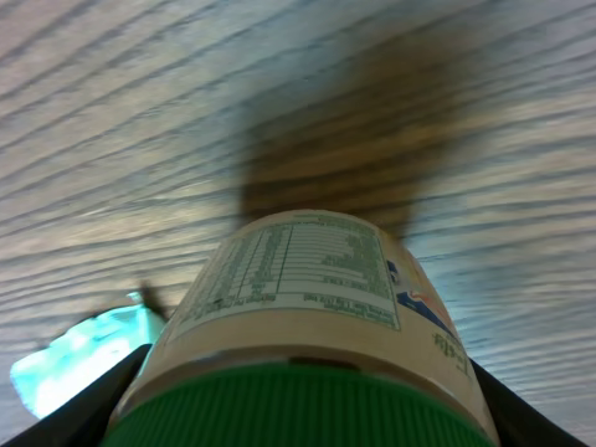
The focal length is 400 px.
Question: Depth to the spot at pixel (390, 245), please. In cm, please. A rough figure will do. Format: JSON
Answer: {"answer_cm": 10}

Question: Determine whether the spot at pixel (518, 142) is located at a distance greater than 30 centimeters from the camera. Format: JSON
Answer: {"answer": false}

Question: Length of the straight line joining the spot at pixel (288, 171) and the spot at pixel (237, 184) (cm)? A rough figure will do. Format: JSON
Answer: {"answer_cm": 2}

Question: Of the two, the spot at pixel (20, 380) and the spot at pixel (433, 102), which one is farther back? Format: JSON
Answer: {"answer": "spot at pixel (20, 380)"}

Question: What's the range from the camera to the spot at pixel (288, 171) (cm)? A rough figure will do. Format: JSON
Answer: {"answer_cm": 13}

